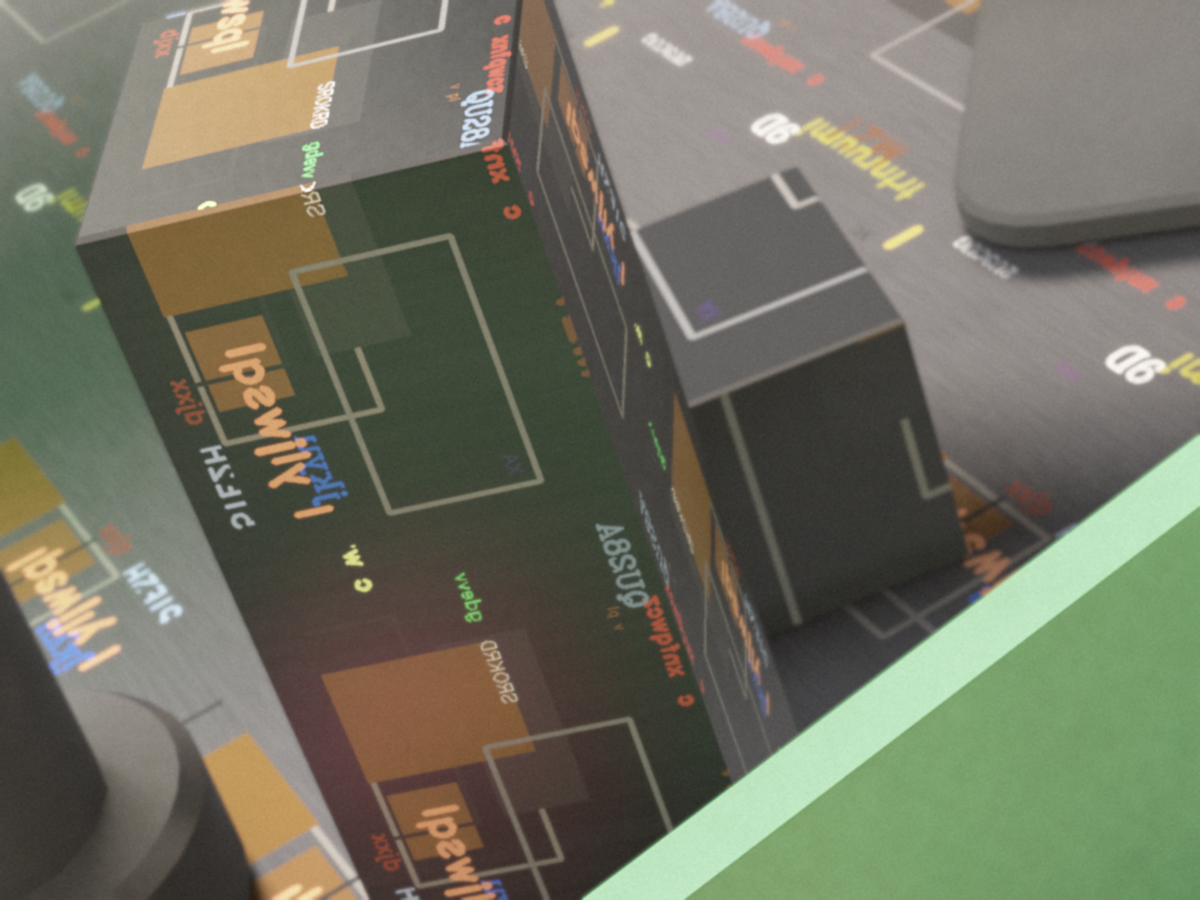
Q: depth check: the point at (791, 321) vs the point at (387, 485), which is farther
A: the point at (791, 321)
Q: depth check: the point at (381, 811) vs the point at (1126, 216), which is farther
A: the point at (1126, 216)
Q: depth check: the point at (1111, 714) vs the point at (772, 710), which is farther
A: the point at (772, 710)
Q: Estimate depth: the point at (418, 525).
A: approx. 51.5 cm
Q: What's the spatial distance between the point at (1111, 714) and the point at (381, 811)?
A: approx. 12.8 cm
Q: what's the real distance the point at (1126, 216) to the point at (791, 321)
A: approx. 13.3 cm
